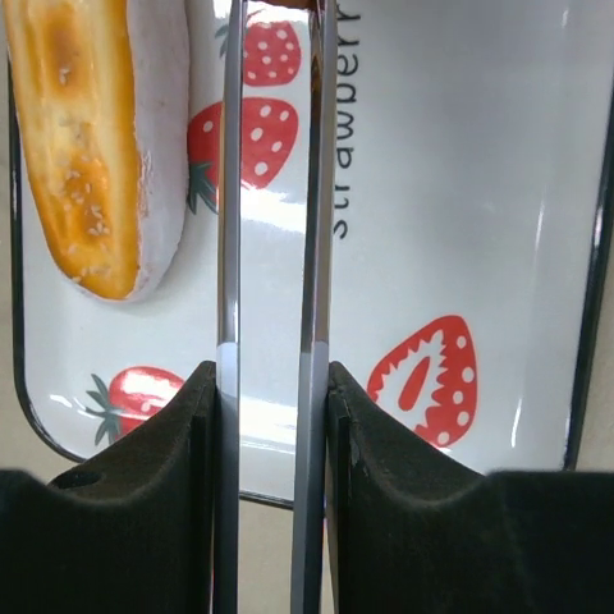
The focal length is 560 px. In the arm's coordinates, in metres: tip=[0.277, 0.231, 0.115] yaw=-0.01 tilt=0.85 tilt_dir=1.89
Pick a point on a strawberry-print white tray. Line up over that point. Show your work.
Strawberry-print white tray: pixel (485, 86)
Spot straight below the gripper: (354, 328)
Gap right in the image ≈ 0.051 m
Gap up in the image ≈ 0.097 m
Image right, in the arm's axes = (cos(yaw), sin(yaw)) = (cos(-0.01), sin(-0.01)) = (1.000, -0.010)
Image up, in the arm's axes = (-sin(yaw), cos(yaw)) = (0.010, 1.000)
Move = gap right · image right + gap up · image up = 0.051 · (1.000, -0.010) + 0.097 · (0.010, 1.000) = (0.052, 0.096) m
New position = tip + move = (0.277, 0.231) + (0.052, 0.096) = (0.329, 0.327) m
Distance to move = √(0.052² + 0.096²) = 0.109 m
Already lined up (within 0.02 m)? 0.109 ≥ 0.02, so no
